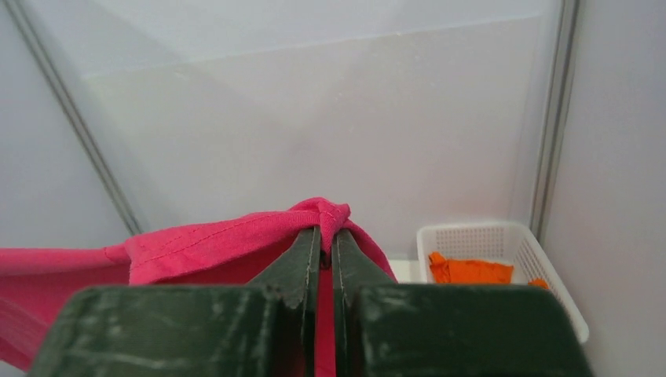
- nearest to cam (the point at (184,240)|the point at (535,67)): The point at (184,240).
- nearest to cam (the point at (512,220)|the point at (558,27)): The point at (558,27).
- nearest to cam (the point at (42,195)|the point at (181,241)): The point at (181,241).
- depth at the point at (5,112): 0.80 m.
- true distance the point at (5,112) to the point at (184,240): 0.98 m.
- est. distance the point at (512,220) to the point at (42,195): 1.20 m.
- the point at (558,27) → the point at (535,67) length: 0.08 m.
